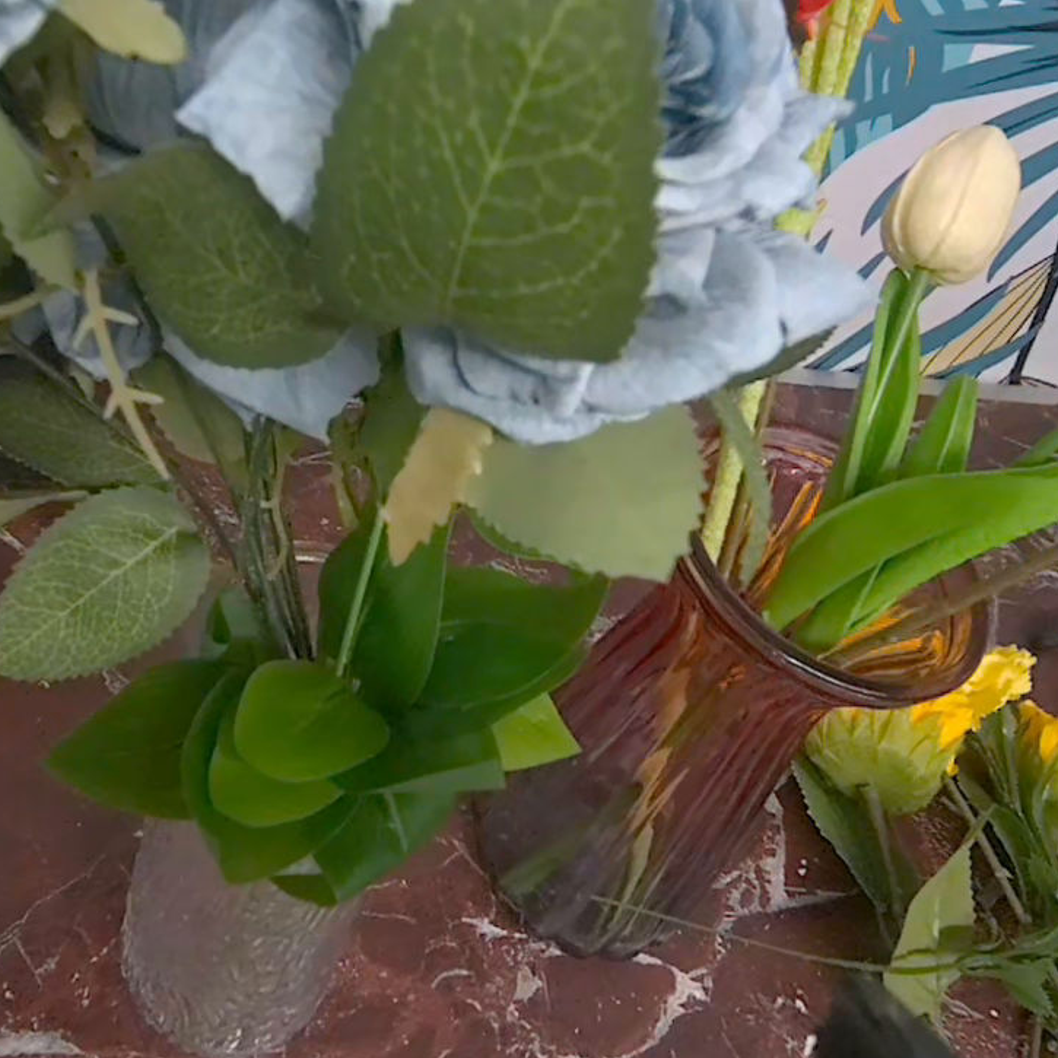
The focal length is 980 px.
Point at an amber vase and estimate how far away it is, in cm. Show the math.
Position in the image: (695, 701)
Edges: (619, 621), (776, 787)
Span in the image = √((776 - 619)² + (787 - 621)²) = 228 px
Actual span ≈ 7.6 cm
Depth = focal length · actual span / span in the image = 980 · 7.6 / 228 = 32.7 cm
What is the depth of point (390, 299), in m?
0.107
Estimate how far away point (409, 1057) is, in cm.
38.0
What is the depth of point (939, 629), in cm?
29.8
